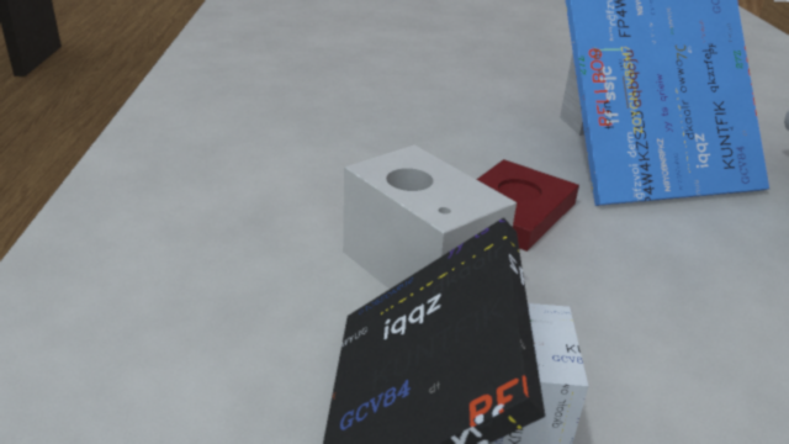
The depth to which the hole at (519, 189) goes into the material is 0.3 centimeters.
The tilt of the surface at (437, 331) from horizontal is 43 deg.
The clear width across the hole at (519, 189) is 2.7 centimeters.
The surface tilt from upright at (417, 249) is 0 deg.
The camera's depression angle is 32 deg.
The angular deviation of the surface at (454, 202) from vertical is 89 deg.
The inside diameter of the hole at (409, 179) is 2.3 centimeters.
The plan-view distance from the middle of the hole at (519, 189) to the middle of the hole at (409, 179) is 9.6 centimeters.
